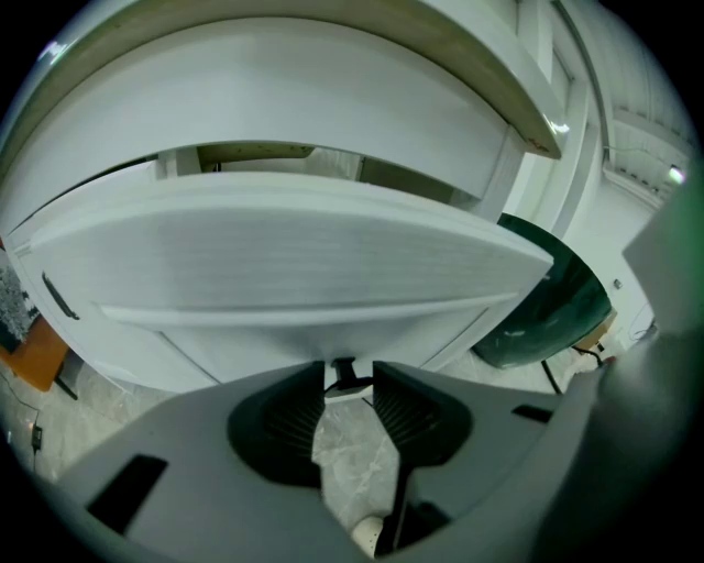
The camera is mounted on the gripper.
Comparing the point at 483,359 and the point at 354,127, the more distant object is the point at 483,359.
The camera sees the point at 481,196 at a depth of 14.8 cm.
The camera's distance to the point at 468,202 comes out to 16.9 cm.
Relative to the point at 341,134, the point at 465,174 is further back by 3.2 cm.
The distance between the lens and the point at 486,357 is 73.0 cm.
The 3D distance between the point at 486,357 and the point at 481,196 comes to 100.3 cm.
